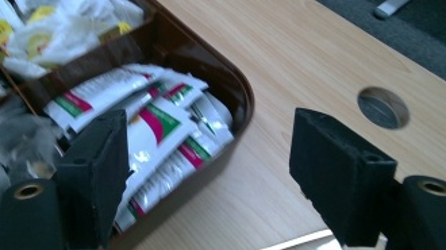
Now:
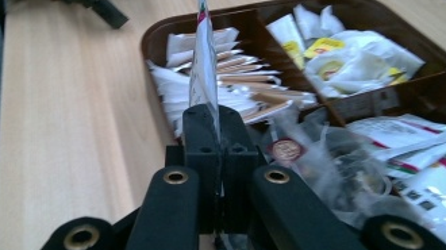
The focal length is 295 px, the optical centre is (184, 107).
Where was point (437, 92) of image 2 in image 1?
[161, 38]
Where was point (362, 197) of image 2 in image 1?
hidden
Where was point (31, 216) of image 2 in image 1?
out of view
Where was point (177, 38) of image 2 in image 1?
out of view
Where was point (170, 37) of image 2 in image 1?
out of view
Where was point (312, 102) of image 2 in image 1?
out of view
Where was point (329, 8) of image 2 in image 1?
out of view
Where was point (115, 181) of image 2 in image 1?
out of view
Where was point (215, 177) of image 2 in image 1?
moved
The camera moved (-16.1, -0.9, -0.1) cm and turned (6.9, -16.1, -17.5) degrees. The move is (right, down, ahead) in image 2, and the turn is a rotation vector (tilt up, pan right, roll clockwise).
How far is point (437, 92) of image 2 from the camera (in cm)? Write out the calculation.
Match in image 1: (161, 38)
Lens distortion: small
Without the rotation = (161, 38) rotated by (-6.9, 16.1, 17.5) degrees = (260, 82)
Parallax in x = 260 - 437 = -177 px
Pixels from centre = 260 - 184 = 76 px
Depth = (focal length · move right - pixels from centre · move ahead) / parallax = (295 · (-16.1) - 76 · (-0.1)) / (-177) = (-4749.5 - (-7.6)) / (-177) = -4741.9 / (-177) = 26.8 cm
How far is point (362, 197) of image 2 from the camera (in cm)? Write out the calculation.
Match in image 1: hidden, so can't triangulate
Depth by eye ≈ 17.8 cm
